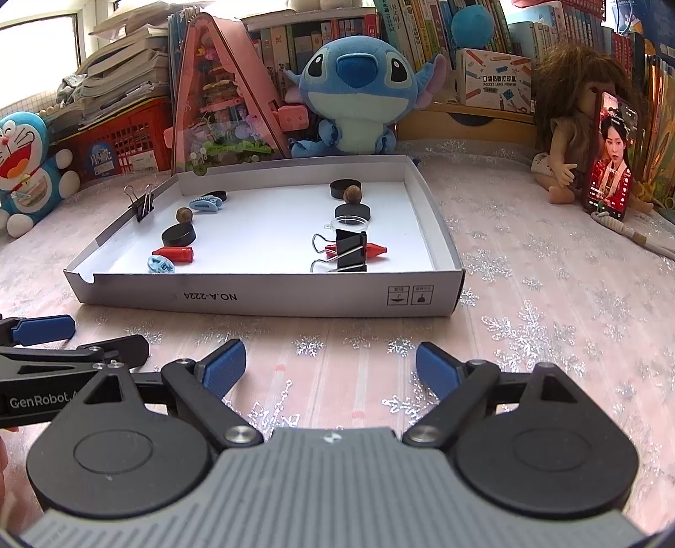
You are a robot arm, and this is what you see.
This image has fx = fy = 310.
<question>Report the point-to-point distance between pixel 143,144 and pixel 430,153. Use cm. Leave out the unit.</question>
<answer>49.0</answer>
<question>Report the point-to-point distance between pixel 283,224 and pixel 220,126. Use cm. Leave out the unit.</question>
<answer>20.2</answer>
<question>Report the point-to-point distance between pixel 94,190 and pixel 299,303. Use cm. Leave out the unit.</question>
<answer>54.3</answer>
<question>Report the depth value at pixel 283,224. Use cm. Leave out the unit.</question>
<answer>28.8</answer>
<question>What depth does the camera see pixel 430,153 at (cm)? Leave out the unit.</question>
<answer>41.9</answer>
